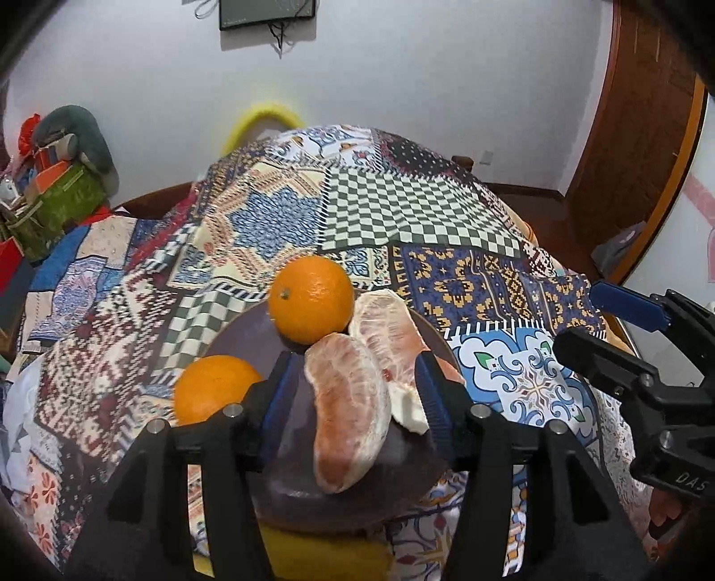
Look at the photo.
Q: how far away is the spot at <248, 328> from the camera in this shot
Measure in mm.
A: The distance from the camera to the spot at <248, 328> is 206 millimeters.
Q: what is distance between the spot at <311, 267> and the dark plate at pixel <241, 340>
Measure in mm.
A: The distance from the spot at <311, 267> to the dark plate at pixel <241, 340> is 80 millimeters.
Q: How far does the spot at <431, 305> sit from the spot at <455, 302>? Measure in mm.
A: The direct distance between the spot at <455, 302> and the spot at <431, 305> works out to 25 millimeters.
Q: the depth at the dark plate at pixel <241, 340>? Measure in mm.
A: From where the picture was taken, the dark plate at pixel <241, 340> is about 199 millimeters away.
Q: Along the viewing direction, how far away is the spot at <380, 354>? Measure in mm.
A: The distance between the lens and the spot at <380, 354> is 181 millimeters.
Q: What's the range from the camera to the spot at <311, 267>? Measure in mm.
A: The spot at <311, 267> lies at roughly 190 millimeters from the camera.
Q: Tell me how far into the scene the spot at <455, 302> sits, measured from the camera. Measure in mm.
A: The spot at <455, 302> has a depth from the camera of 242 millimeters.
